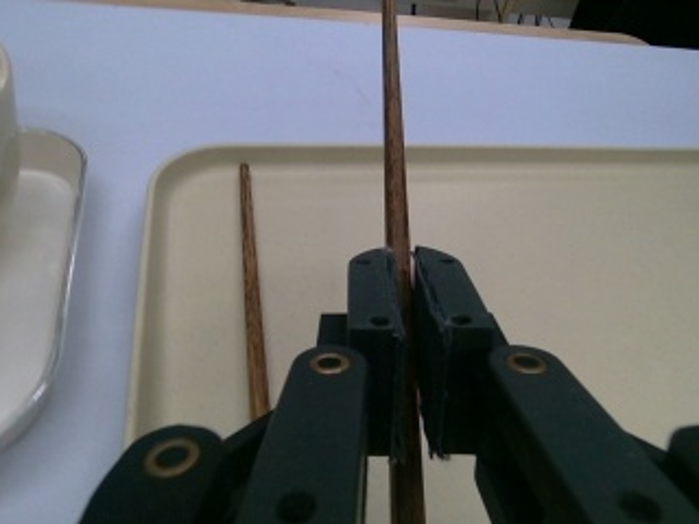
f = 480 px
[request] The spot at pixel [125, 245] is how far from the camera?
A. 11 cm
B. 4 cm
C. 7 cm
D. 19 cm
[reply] D. 19 cm
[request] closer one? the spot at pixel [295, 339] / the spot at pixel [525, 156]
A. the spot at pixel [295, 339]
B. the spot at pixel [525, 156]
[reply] A. the spot at pixel [295, 339]
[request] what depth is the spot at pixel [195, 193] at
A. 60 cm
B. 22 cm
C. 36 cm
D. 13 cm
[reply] B. 22 cm
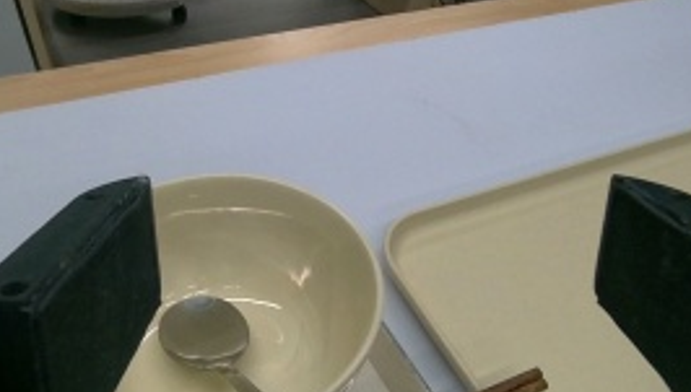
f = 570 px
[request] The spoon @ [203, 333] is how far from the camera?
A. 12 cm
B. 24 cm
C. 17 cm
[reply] B. 24 cm
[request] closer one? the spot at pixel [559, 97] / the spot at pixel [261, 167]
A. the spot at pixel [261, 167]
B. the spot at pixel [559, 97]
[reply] A. the spot at pixel [261, 167]
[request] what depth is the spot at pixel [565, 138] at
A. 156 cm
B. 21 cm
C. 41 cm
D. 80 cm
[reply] C. 41 cm
